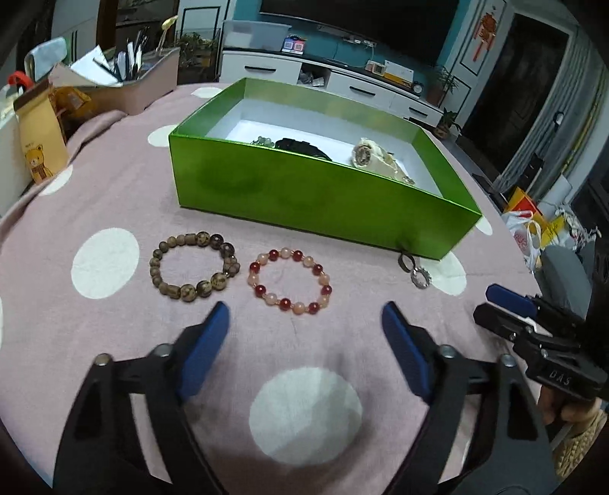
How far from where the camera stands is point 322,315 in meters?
0.162

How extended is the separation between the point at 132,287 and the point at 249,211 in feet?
0.371

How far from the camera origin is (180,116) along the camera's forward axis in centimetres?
29.9

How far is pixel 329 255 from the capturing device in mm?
197

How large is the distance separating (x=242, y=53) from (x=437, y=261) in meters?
1.807

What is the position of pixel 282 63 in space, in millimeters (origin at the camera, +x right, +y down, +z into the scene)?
(-162, -1317, 1358)

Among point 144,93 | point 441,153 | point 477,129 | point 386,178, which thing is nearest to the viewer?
point 386,178

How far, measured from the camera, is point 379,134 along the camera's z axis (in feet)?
1.052

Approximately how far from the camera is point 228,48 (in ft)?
3.954

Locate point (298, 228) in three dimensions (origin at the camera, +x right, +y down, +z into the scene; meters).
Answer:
(-0.005, -0.011, 0.207)

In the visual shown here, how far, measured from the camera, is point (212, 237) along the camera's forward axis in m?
0.170

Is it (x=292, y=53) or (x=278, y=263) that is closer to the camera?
(x=278, y=263)

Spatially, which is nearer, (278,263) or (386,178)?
(386,178)

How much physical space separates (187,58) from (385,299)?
204.8 centimetres

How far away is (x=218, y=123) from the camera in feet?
0.747

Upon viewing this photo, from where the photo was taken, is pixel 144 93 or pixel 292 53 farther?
pixel 292 53

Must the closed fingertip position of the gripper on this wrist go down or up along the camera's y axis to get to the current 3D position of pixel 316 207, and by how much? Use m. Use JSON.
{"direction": "up", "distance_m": 0.062}

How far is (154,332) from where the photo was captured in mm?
122

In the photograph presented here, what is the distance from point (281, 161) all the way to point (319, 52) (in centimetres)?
210.8

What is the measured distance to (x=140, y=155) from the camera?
0.223 metres

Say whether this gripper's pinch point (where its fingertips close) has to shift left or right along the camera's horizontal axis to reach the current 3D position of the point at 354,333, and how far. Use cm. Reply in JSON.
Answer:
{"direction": "right", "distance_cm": 3.6}

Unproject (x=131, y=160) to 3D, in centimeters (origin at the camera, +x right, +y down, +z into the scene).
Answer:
(-20.9, -9.8, 21.4)

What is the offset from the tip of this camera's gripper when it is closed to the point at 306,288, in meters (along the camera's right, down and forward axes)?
(0.002, 0.000, 0.042)

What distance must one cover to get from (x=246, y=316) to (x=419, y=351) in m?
0.111

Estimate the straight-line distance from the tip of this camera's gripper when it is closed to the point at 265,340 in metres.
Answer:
0.040

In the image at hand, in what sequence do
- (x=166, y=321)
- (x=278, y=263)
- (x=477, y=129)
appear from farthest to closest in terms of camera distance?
1. (x=477, y=129)
2. (x=278, y=263)
3. (x=166, y=321)

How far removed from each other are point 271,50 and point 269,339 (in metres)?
1.890
